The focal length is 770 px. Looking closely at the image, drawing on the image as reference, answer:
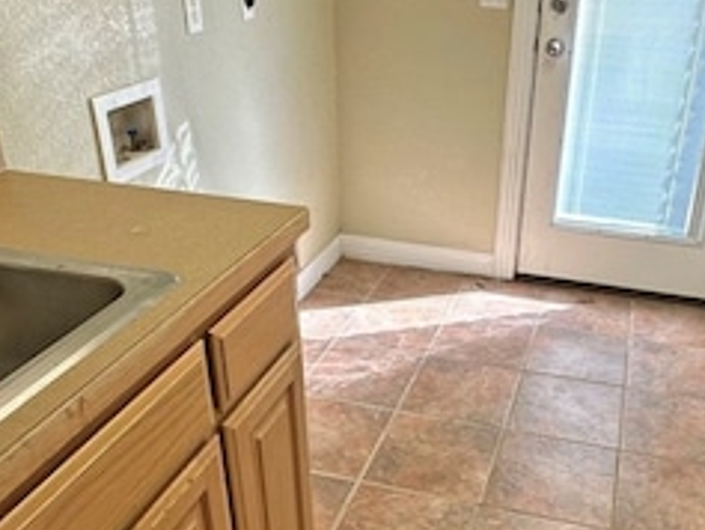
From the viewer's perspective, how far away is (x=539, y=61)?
2653mm

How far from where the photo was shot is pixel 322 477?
2011 mm

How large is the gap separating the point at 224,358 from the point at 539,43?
194 cm

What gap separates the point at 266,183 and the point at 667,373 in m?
1.45

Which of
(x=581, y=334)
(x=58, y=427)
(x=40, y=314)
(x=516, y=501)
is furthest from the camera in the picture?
(x=581, y=334)

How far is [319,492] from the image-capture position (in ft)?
6.44

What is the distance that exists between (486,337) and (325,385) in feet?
2.03

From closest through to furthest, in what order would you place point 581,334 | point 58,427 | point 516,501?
point 58,427, point 516,501, point 581,334

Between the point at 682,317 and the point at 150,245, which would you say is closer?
the point at 150,245

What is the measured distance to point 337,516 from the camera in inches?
74.0

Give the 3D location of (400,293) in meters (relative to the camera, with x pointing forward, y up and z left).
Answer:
(2.99, -0.12, -0.20)

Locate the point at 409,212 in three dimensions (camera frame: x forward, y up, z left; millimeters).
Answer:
(3097, 199, -243)

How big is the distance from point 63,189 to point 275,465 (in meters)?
0.60

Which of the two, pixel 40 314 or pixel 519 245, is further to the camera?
pixel 519 245

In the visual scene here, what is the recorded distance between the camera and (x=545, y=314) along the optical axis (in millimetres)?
2806

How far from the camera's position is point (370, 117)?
300cm

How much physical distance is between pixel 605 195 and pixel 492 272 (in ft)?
1.77

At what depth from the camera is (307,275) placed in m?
2.97

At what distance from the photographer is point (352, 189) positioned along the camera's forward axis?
3.15m

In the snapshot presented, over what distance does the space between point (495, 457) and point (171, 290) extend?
1.31m

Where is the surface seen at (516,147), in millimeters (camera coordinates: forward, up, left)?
(2800, 421, -610)

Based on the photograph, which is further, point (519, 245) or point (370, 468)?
point (519, 245)

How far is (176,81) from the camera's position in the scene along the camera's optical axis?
6.63ft
